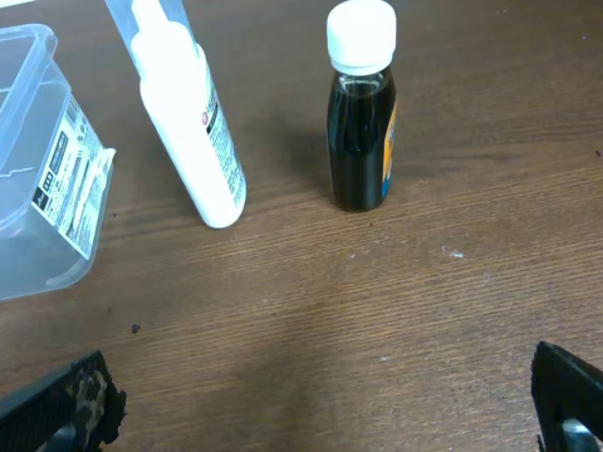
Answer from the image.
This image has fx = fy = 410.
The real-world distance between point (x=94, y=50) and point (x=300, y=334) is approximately 37.3cm.
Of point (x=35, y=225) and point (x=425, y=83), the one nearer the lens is point (x=35, y=225).
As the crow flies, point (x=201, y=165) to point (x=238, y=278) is 6.7cm.
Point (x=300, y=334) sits 21.0cm from the camera.
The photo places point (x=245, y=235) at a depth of 25.1cm.
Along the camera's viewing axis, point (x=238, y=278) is 23.4cm out.
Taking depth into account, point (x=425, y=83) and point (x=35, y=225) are 28.0cm apart.
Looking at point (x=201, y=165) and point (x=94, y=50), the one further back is point (x=94, y=50).
